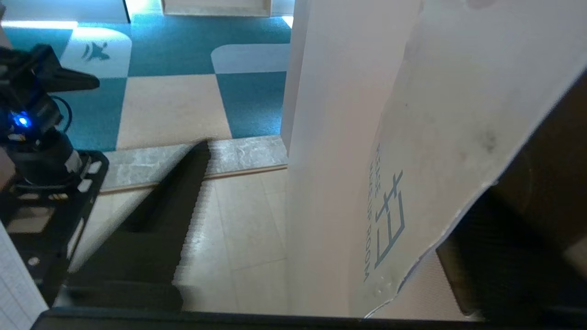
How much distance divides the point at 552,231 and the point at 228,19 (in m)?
3.004

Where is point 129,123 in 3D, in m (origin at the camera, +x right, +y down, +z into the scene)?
(-0.846, -0.225, 1.493)

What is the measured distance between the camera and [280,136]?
5.085 feet

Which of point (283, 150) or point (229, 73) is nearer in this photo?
point (283, 150)

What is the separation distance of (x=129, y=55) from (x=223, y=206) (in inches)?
58.12

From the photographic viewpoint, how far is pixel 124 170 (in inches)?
49.71

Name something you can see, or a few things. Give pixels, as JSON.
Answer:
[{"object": "sign", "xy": [435, 137]}]

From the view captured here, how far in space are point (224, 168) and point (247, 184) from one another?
13.4cm

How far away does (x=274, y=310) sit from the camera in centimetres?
93.8

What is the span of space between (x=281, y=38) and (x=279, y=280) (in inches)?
82.60

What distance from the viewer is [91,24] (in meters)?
2.282

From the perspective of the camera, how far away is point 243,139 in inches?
59.38

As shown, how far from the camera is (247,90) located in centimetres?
185.1

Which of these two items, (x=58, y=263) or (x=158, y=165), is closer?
(x=58, y=263)

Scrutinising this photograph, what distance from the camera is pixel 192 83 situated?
183.8 centimetres

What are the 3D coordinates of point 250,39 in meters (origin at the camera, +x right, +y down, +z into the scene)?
(-0.370, -1.047, 2.411)

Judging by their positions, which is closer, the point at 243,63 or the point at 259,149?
the point at 259,149

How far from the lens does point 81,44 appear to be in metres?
2.039
